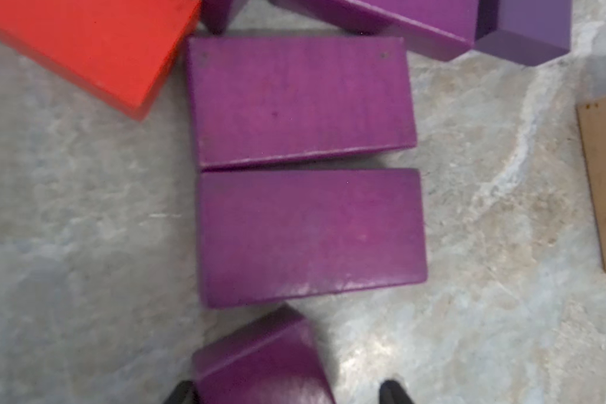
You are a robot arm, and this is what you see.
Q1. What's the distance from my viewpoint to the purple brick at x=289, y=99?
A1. Roughly 98 millimetres.

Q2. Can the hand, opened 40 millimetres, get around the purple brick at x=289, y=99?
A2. Yes.

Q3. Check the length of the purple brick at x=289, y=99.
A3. Roughly 58 millimetres.

